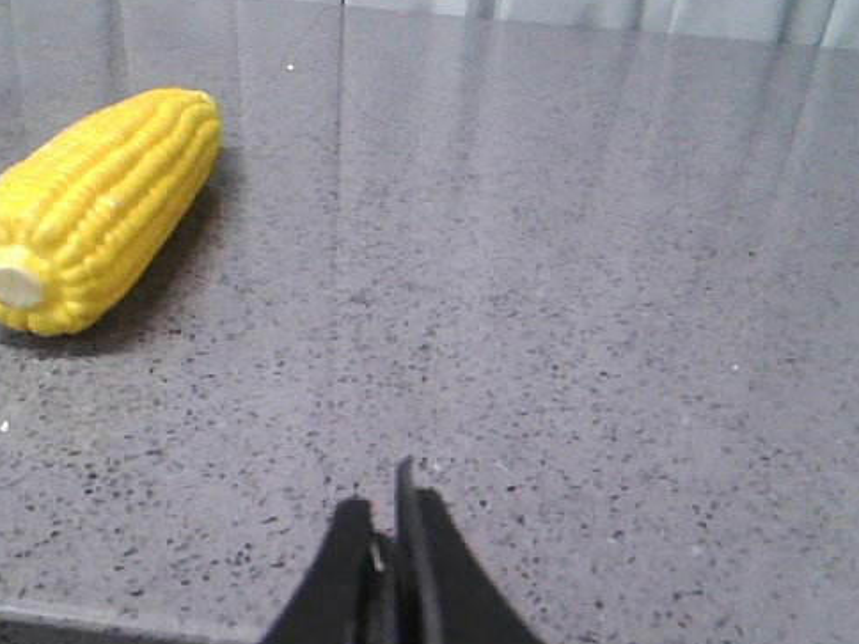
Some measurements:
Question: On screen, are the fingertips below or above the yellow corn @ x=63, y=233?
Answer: Below.

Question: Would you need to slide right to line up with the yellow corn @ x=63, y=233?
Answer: no

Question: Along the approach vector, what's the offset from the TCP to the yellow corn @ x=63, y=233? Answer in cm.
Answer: Approx. 14.9 cm.

